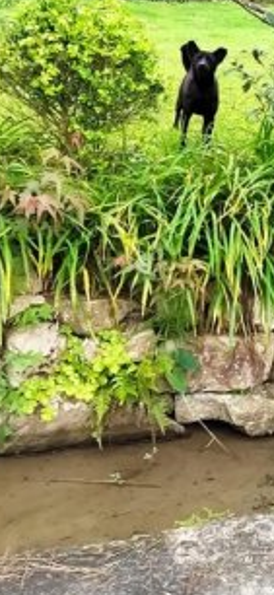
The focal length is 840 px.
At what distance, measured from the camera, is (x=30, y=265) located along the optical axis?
9.35 ft

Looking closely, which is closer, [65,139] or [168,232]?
[168,232]

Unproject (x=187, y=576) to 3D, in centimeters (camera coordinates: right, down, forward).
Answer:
(13, 71, 228)

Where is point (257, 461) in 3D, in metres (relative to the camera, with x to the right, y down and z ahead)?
(0.41, 0.55, 2.95)

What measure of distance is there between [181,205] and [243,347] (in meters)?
0.55

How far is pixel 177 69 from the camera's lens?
730cm

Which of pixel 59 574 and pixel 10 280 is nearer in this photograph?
pixel 59 574

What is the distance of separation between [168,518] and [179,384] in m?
0.47

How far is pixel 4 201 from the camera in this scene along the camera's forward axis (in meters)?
2.84

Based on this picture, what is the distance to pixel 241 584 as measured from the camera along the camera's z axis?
7.35 ft

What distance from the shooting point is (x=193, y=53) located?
13.6 feet

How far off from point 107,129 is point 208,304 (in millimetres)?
1000

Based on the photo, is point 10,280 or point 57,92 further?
point 57,92

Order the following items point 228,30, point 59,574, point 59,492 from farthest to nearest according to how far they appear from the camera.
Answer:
point 228,30
point 59,492
point 59,574

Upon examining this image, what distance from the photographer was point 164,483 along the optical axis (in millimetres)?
2824

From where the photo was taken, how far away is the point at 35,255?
9.40 ft

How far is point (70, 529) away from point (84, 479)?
10.5 inches

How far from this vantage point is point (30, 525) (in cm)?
260

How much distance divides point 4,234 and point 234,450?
3.56 feet

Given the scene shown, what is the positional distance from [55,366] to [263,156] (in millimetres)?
1154

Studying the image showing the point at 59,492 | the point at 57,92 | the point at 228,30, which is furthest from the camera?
the point at 228,30

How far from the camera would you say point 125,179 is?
3101mm

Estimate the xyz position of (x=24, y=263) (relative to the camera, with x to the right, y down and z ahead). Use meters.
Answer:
(-0.37, -0.11, 2.82)
